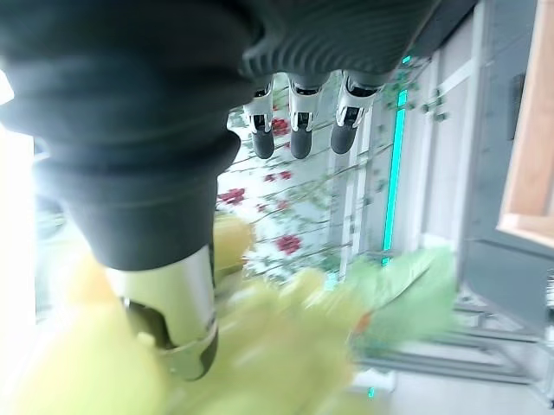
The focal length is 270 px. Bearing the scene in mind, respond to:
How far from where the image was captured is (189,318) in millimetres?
76

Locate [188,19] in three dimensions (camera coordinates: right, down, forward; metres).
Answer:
(-0.013, -0.033, 0.045)

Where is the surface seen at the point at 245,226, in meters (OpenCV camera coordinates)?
(-0.010, 0.003, 0.145)

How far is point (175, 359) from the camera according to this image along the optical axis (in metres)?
0.08

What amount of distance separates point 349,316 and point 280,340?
4.1cm

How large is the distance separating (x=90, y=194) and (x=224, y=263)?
0.08 meters

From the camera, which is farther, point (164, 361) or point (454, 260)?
point (454, 260)

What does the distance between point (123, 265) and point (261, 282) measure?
7.4cm

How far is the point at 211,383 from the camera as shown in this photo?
9.3 centimetres

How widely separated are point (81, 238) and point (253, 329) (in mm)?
69

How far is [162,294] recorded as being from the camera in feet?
0.23

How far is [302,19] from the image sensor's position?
6.4 centimetres

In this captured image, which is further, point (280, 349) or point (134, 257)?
point (280, 349)

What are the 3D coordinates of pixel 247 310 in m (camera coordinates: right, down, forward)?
(-0.007, 0.038, 0.115)

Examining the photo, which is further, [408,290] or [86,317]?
[408,290]

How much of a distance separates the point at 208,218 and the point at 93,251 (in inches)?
1.12

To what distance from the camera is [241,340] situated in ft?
0.35

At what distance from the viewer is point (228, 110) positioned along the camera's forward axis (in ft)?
0.20

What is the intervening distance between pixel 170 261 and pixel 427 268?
5.66 inches

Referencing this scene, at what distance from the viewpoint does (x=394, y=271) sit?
0.16 meters

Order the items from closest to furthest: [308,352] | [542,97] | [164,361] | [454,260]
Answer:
[164,361], [308,352], [454,260], [542,97]

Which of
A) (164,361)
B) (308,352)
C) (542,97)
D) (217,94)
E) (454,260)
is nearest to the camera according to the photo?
(217,94)

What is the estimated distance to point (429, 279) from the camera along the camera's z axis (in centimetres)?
15.1
